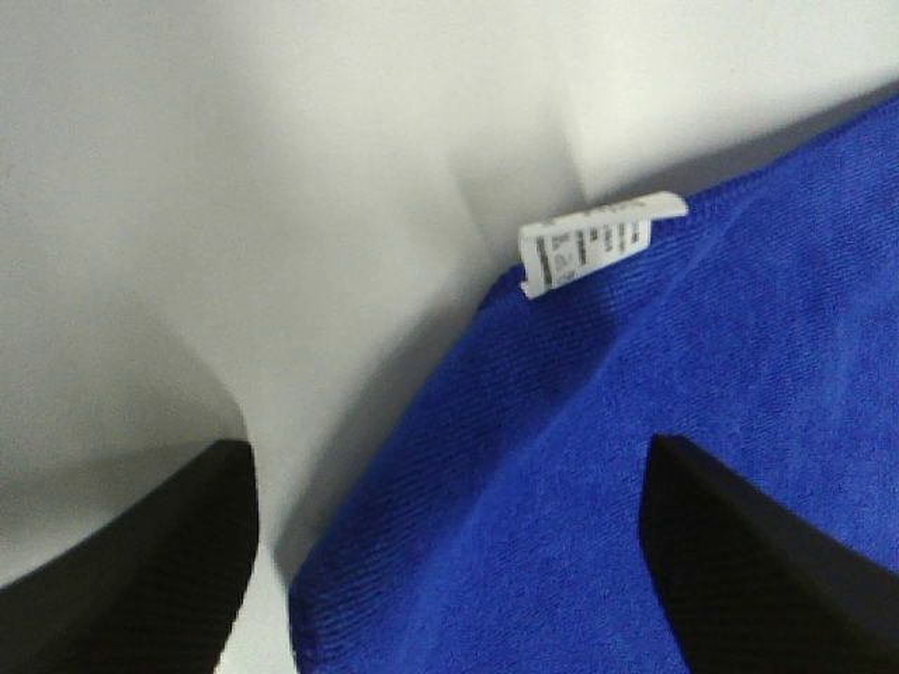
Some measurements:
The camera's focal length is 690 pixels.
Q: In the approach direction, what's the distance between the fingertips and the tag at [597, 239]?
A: 1.6 centimeters.
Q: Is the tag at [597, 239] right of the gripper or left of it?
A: Right.
